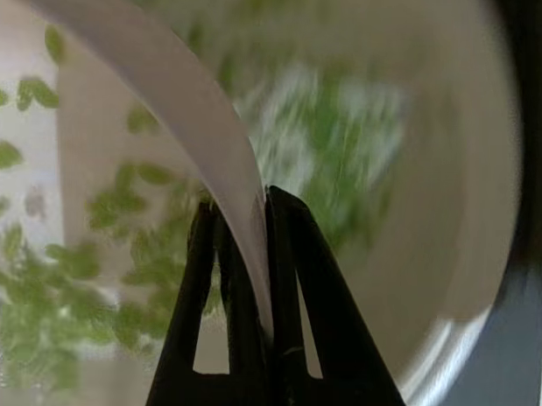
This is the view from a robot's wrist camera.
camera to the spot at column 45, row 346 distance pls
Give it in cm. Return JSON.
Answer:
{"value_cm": 18.0}
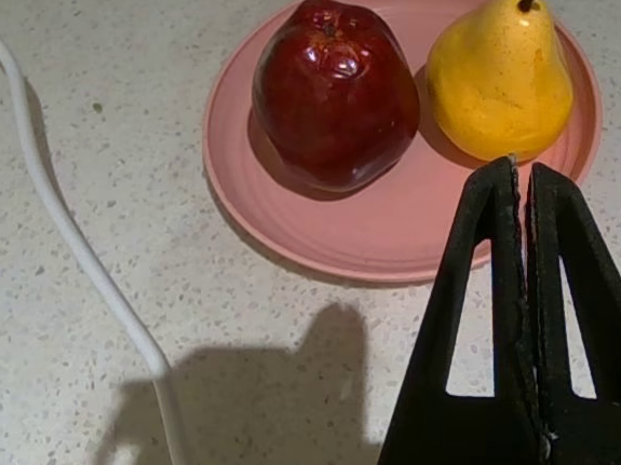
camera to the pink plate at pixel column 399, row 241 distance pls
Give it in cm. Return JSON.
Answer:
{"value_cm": 34.3}
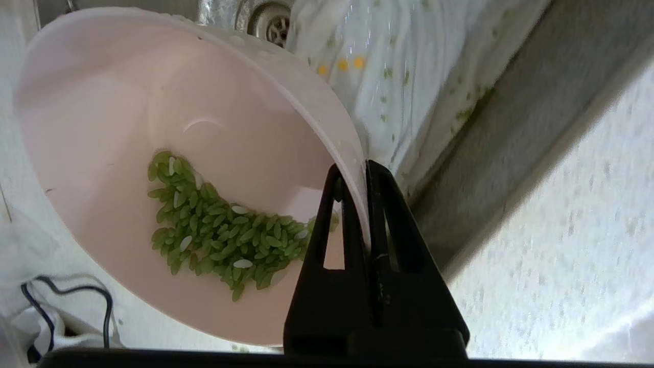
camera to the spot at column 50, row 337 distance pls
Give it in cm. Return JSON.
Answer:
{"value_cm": 52.7}
